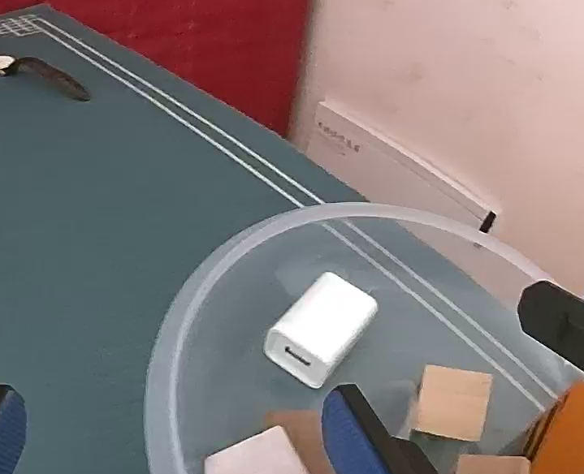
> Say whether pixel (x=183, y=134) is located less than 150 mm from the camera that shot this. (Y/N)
N
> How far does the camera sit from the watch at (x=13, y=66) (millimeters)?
362 mm
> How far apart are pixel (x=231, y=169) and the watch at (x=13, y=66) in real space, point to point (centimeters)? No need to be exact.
22 cm
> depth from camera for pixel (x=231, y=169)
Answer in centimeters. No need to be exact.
32 cm
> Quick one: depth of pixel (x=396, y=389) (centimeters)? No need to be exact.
22 cm
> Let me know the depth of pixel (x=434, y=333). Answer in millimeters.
249 mm
